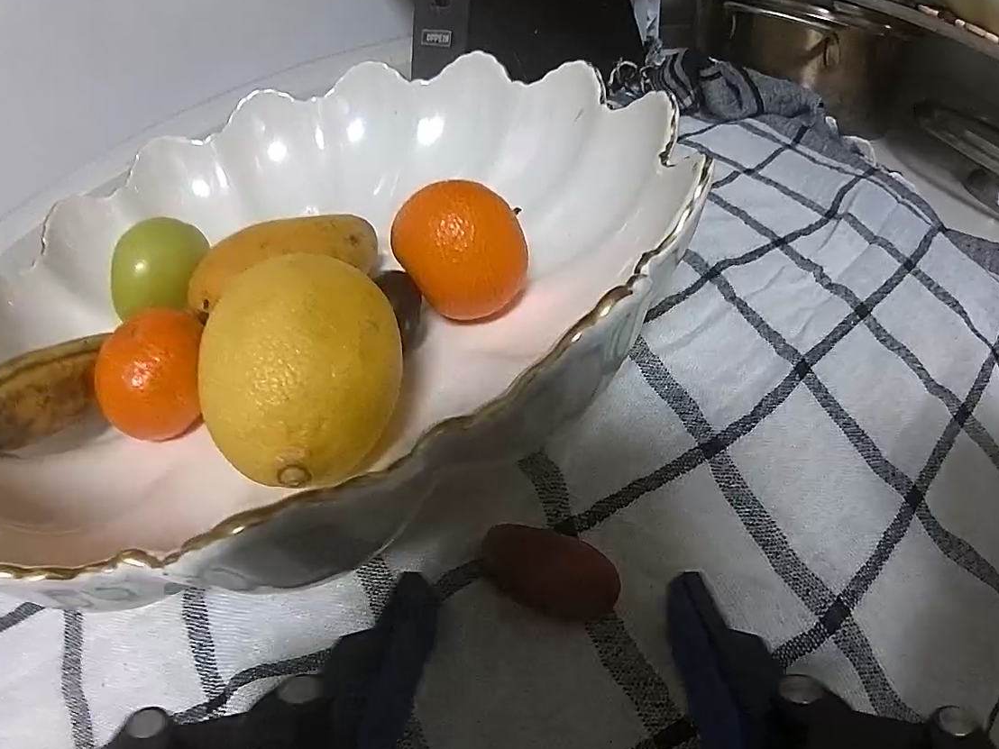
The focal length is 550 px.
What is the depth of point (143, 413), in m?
0.138
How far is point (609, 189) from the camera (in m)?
0.179
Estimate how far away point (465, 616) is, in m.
0.128
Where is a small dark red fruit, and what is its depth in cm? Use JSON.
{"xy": [550, 569], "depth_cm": 12.0}
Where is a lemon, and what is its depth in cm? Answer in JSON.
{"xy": [298, 366], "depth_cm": 11.0}
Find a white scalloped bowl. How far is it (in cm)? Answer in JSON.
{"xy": [464, 129], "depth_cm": 23.3}
